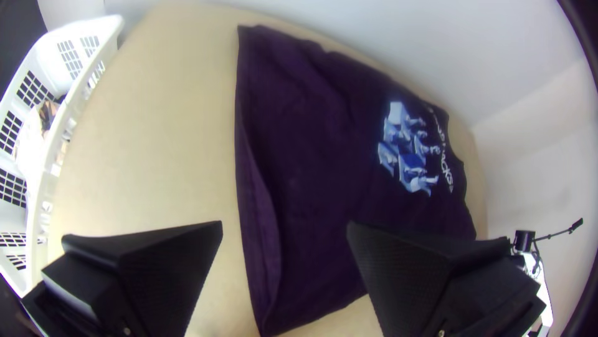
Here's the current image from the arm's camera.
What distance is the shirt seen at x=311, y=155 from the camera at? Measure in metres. Approx. 0.323 metres.
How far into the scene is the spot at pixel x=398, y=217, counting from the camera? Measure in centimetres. Approx. 35.1 centimetres.
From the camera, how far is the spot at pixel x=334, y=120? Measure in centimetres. Approx. 34.0 centimetres.
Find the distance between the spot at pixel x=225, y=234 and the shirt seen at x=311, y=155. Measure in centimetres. Approx. 17.0 centimetres.
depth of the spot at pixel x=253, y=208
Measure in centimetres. Approx. 27.3 centimetres.
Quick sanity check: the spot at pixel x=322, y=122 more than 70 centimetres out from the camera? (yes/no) No.
